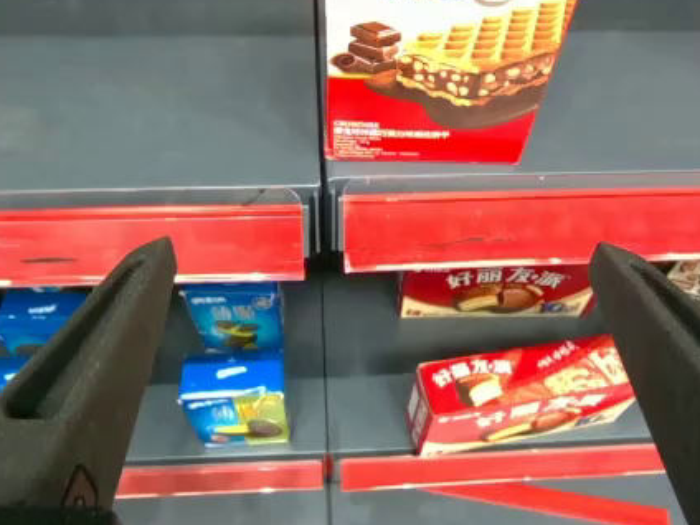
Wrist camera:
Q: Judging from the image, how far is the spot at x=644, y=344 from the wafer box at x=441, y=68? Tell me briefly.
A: Roughly 6.4 in in a straight line.
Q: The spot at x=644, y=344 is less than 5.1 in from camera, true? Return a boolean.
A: true
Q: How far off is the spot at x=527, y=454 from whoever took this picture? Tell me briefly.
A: The spot at x=527, y=454 sits about 23.3 in away.
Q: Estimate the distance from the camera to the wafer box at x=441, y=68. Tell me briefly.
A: It's 9.0 in away.
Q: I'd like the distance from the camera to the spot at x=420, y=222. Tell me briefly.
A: Around 10.5 in.
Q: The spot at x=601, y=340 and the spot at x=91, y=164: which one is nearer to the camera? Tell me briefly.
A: Going with the spot at x=91, y=164.
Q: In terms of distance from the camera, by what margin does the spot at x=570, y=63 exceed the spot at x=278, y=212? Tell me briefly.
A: That's about 2.7 in.
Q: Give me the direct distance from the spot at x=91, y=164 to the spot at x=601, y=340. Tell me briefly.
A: Just about 19.2 in.
